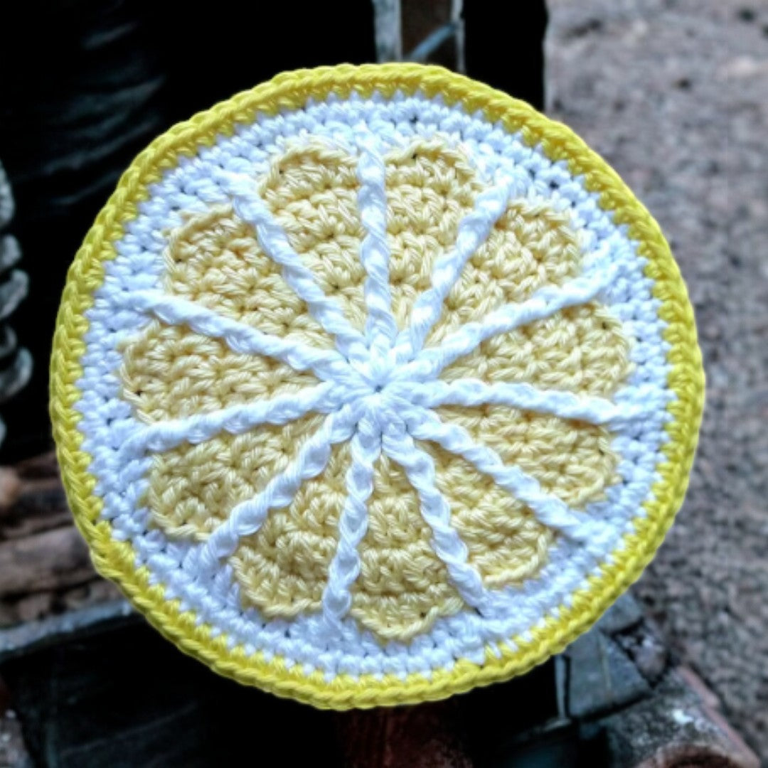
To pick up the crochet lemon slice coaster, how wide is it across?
about 0.119 m
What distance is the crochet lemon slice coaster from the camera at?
about 0.262 m
